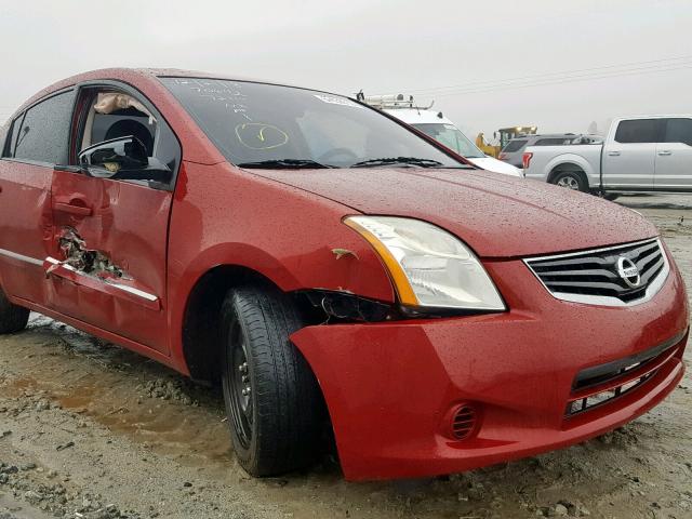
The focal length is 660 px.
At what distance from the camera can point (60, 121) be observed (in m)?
3.51

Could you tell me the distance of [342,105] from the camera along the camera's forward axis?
345 cm

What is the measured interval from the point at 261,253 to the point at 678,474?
1660 millimetres

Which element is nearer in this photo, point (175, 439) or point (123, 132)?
point (175, 439)

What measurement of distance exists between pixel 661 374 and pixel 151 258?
6.42 ft

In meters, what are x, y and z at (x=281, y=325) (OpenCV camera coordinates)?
(-0.21, 0.22, 2.15)

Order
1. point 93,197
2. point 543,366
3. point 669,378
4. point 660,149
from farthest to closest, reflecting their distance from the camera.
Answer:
point 660,149, point 93,197, point 669,378, point 543,366

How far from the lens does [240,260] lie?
2211 mm

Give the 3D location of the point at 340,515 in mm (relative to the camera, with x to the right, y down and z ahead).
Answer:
(-19, 818, 2105)

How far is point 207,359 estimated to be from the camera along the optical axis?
2658mm

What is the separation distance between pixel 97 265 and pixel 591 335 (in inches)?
85.7

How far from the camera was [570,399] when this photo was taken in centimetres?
186

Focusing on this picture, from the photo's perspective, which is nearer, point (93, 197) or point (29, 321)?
point (93, 197)

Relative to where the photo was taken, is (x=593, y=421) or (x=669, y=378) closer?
(x=593, y=421)

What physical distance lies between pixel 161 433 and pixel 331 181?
1334 millimetres

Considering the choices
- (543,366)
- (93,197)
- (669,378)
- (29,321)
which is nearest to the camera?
(543,366)

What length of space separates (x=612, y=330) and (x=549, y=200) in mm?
652

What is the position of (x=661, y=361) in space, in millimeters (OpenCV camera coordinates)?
(1075, 349, 2246)

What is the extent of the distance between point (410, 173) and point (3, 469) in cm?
191

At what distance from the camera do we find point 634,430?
2701mm

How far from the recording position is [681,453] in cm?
249

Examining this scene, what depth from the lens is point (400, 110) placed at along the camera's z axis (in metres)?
10.5

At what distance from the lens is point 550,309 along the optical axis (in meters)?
1.86
